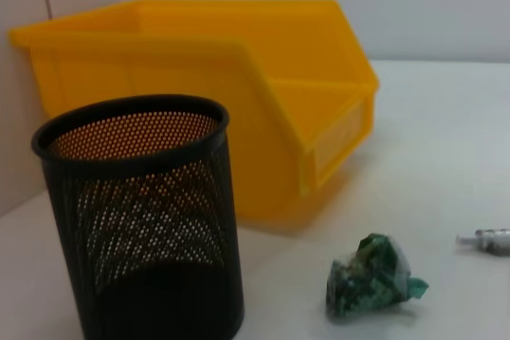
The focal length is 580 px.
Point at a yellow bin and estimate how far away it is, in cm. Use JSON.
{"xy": [284, 63], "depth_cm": 45.2}
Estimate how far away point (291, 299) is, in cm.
30.2
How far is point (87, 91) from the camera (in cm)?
38.8
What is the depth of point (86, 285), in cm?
24.8
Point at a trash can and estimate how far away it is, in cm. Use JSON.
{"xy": [136, 170], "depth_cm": 21.7}
